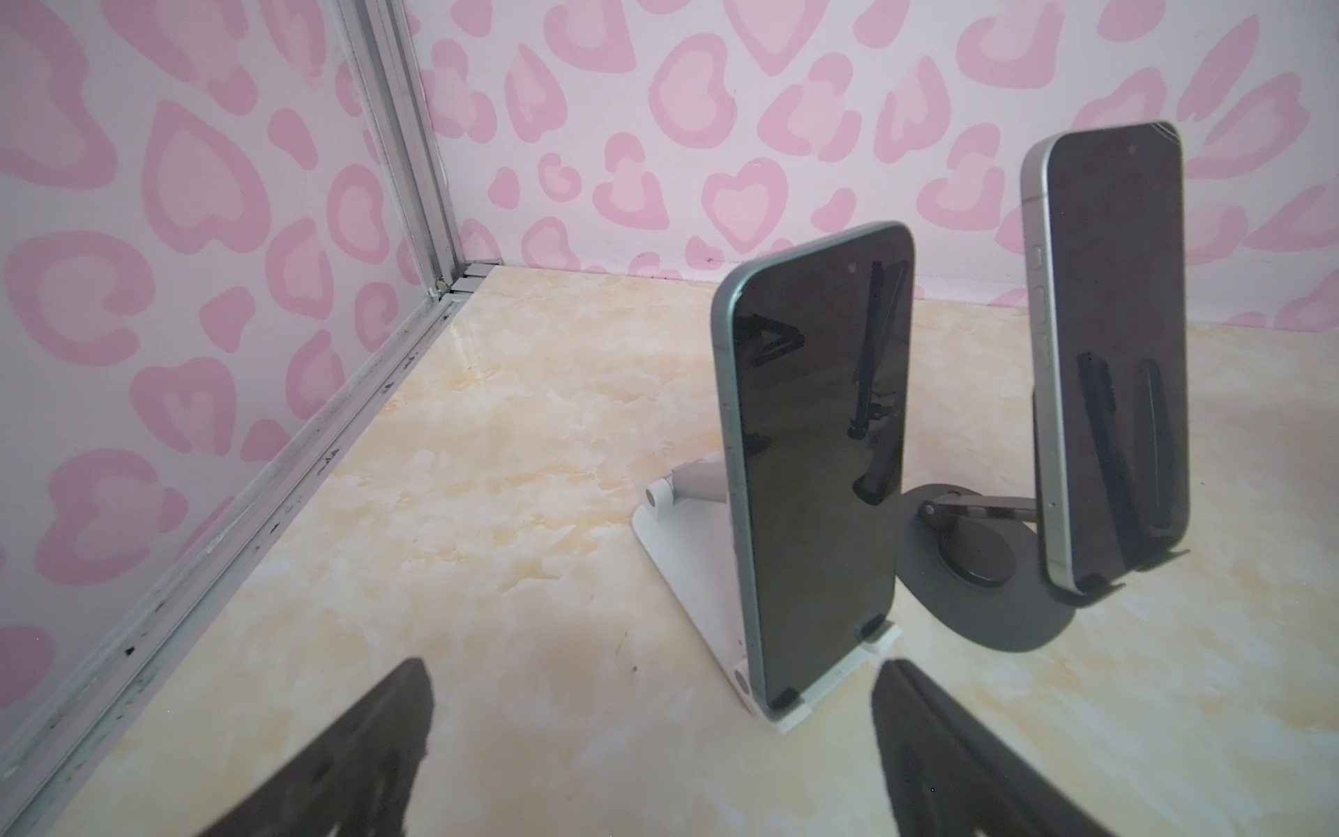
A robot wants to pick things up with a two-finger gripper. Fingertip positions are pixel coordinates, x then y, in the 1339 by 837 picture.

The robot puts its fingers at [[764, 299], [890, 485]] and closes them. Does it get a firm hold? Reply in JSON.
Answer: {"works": true}

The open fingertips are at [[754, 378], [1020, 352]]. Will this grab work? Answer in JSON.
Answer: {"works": false, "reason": "finger_hits_object"}

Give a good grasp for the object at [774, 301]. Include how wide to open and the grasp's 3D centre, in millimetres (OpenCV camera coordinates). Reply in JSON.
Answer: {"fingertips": [[672, 384], [918, 323]], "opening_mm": 85, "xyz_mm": [45, -18, 137]}

